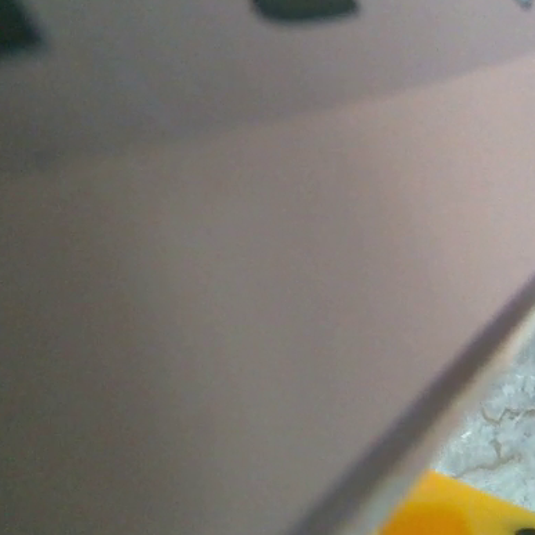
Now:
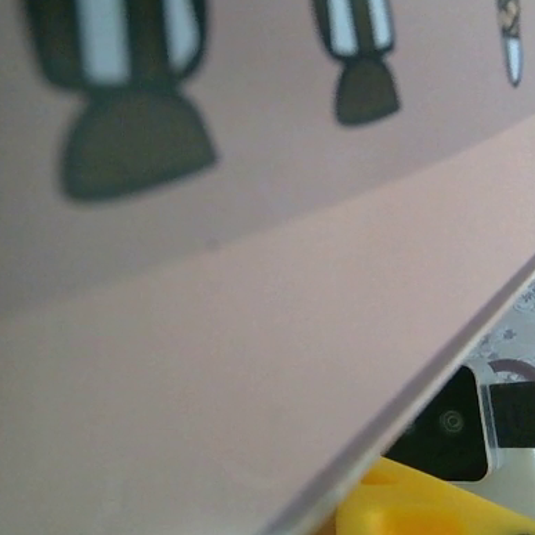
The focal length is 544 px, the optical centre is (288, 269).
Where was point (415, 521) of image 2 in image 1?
moved
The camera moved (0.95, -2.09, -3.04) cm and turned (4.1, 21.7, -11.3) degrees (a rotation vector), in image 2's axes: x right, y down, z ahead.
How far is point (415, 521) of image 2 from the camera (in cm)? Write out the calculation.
In image 1: it moved, so can't triangulate
Depth by eye ~ 6.9 cm
